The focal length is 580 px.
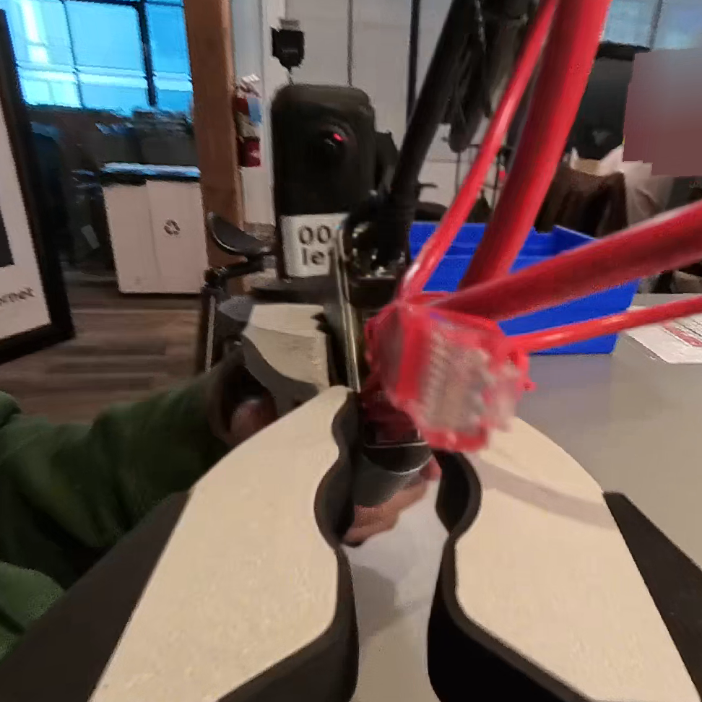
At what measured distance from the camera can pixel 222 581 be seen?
0.077 meters

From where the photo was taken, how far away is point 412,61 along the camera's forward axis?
3.447 meters

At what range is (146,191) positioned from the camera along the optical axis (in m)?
3.893

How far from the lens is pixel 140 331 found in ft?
11.008

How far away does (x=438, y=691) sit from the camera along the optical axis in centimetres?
7.2

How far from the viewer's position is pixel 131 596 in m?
0.076

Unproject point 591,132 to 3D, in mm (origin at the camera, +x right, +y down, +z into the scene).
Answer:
(1572, -1366, 3853)

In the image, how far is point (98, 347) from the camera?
3069mm

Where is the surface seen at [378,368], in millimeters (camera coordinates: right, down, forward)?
(6, 5, 125)

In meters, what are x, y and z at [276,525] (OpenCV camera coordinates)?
(-0.011, 0.027, 0.086)

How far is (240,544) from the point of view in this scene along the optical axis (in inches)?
3.28

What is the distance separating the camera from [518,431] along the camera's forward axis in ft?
0.347
